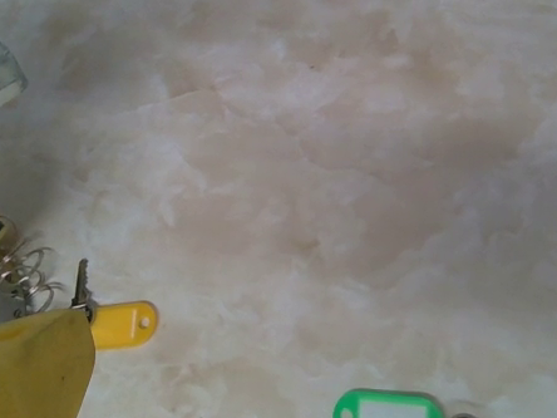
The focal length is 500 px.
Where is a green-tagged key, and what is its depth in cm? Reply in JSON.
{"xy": [370, 416], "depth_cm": 22.0}
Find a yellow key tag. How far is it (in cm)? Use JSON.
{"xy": [122, 325], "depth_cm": 25.6}
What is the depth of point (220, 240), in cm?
27.3
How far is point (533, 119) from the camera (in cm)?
28.1
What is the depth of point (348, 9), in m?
0.34
